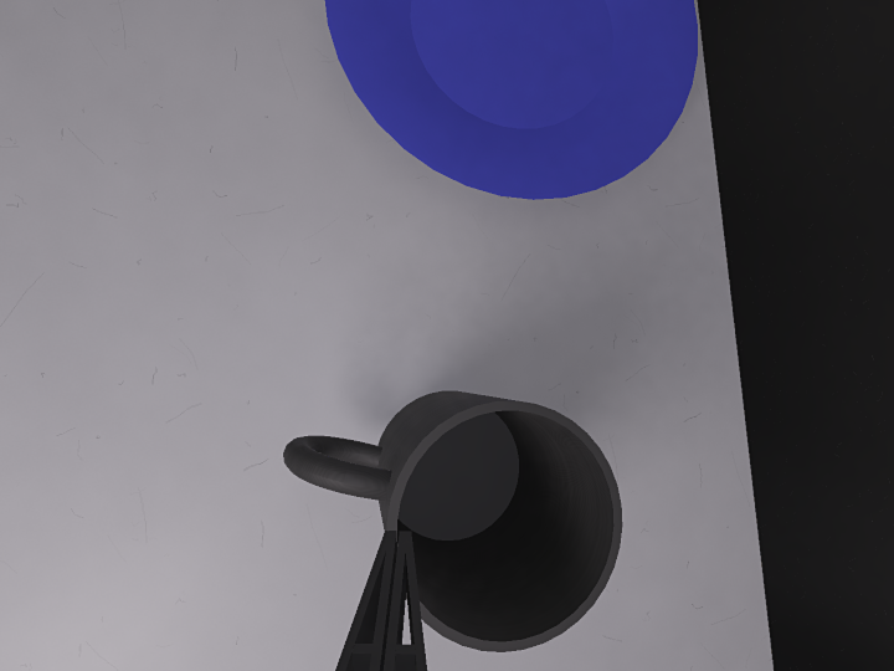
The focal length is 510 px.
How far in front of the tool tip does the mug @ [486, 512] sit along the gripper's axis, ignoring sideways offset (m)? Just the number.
0.101
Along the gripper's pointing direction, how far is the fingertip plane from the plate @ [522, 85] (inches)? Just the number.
8.2
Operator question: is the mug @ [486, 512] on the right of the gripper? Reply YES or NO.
YES
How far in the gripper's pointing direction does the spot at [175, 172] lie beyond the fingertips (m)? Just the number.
0.158
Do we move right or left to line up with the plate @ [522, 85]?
right
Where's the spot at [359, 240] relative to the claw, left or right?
left
